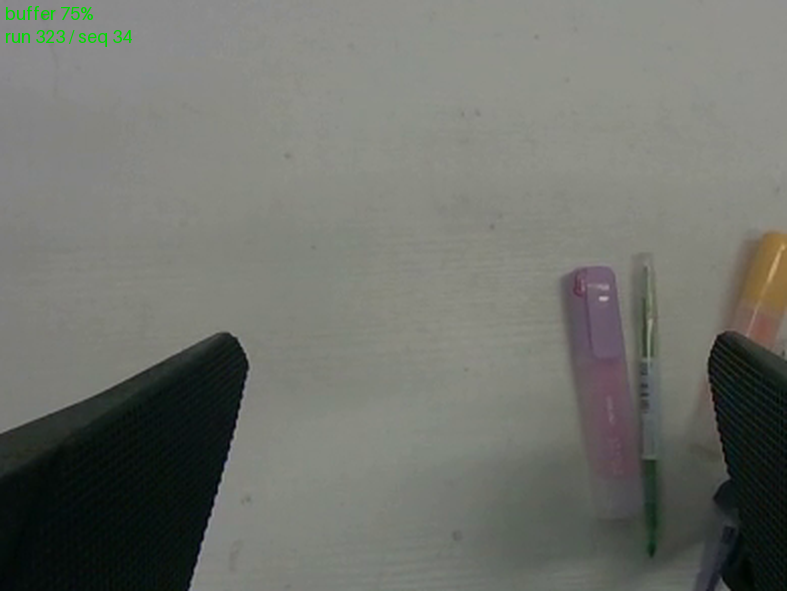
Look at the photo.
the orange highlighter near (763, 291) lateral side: right
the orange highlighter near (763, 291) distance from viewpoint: 39 centimetres
